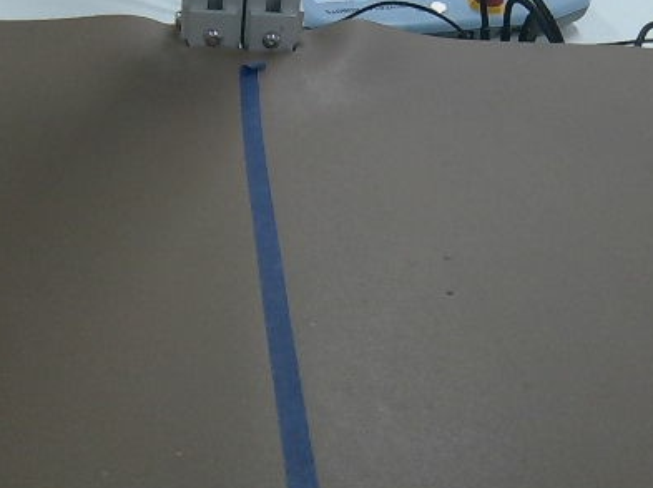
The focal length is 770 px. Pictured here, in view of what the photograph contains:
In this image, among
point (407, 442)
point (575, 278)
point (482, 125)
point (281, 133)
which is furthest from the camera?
point (482, 125)

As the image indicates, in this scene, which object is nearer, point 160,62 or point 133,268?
point 133,268

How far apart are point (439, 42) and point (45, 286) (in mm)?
283

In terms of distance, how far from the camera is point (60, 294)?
0.294 m

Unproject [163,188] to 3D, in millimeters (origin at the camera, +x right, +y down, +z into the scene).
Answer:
(-73, -25, 343)

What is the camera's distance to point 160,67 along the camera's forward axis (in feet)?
1.351

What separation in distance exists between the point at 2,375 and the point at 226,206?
11.8 centimetres

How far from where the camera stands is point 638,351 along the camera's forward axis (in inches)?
12.19

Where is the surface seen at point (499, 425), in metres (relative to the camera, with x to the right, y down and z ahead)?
(0.062, 0.065, 0.276)

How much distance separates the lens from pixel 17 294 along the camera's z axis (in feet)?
0.956

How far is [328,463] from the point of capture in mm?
257

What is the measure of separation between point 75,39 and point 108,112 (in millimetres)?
72

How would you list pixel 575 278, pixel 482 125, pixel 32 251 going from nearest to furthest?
pixel 32 251, pixel 575 278, pixel 482 125

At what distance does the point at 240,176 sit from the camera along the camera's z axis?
0.355 meters

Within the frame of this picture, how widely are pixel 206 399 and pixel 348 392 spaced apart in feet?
0.165

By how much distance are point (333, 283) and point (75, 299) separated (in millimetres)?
100

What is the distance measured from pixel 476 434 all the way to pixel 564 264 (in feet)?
0.338

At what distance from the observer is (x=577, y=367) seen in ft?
0.983

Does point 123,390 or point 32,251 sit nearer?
point 123,390

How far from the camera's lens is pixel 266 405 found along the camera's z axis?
0.888 feet

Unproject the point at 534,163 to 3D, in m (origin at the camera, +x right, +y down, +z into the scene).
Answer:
(0.106, -0.041, 0.391)

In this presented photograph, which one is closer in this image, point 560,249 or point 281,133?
point 560,249

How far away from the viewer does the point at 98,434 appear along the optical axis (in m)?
0.255
